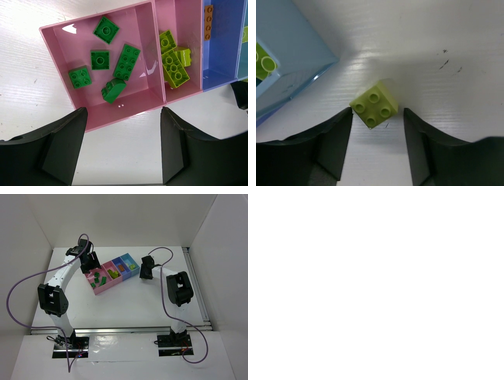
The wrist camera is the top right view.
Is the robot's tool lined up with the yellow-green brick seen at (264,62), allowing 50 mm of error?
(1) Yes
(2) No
(2)
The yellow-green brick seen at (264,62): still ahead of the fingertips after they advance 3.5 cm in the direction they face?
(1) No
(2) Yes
(1)
